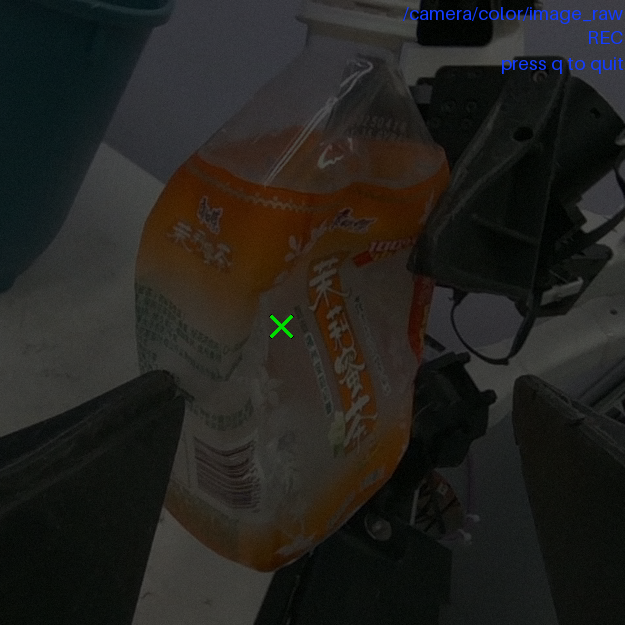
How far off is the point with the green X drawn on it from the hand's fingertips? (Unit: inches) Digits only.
0.9

